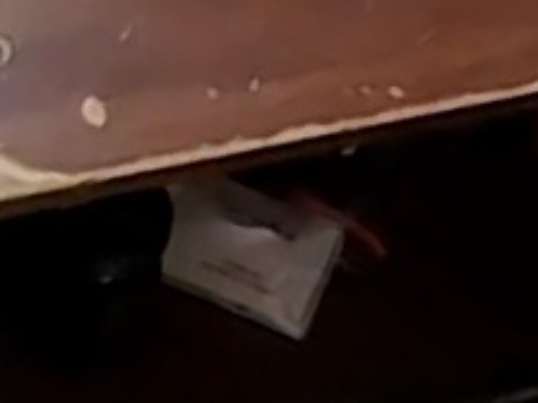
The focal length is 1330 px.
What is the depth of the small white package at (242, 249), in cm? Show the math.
Edge pixels: (170, 192), (337, 263)
Physical span ~ 13.7 cm
Span in pixels = sqrt((337 - 170)**2 + (263 - 192)**2) = 181 px
Depth = focal length * physical span / span in pixels = 1330 * 13.7 / 181 = 100.7 cm
